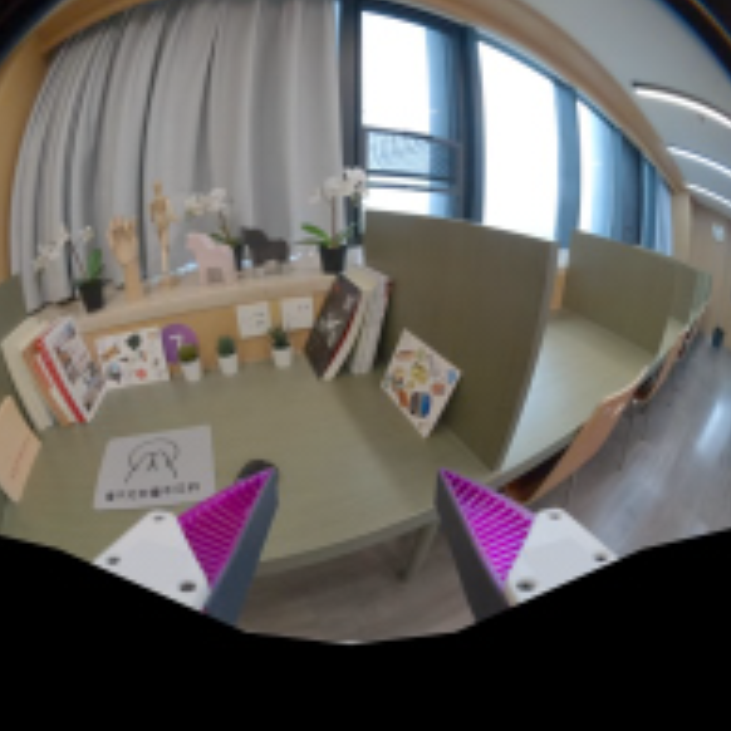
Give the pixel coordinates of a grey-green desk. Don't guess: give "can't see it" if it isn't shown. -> [288, 435]
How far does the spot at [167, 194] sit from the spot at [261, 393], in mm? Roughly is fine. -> 796 mm
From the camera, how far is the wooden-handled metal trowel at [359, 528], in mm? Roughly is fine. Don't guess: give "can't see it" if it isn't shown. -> can't see it
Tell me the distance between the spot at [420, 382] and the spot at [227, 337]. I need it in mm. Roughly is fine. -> 487 mm
